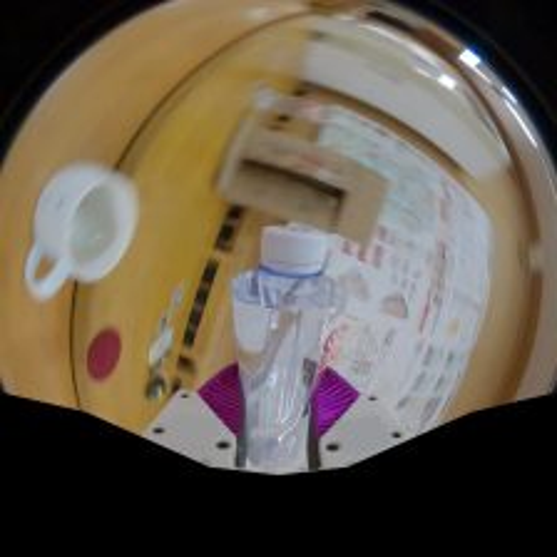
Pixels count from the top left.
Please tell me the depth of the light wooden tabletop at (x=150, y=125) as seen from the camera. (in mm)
Its depth is about 185 millimetres.
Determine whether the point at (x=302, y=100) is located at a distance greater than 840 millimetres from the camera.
no
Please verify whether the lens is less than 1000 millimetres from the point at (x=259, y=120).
yes
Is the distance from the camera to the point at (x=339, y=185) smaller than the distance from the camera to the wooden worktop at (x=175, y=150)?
no
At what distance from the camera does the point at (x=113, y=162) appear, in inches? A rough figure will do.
7 inches.
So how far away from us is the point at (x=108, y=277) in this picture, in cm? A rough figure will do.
About 20 centimetres from the camera.
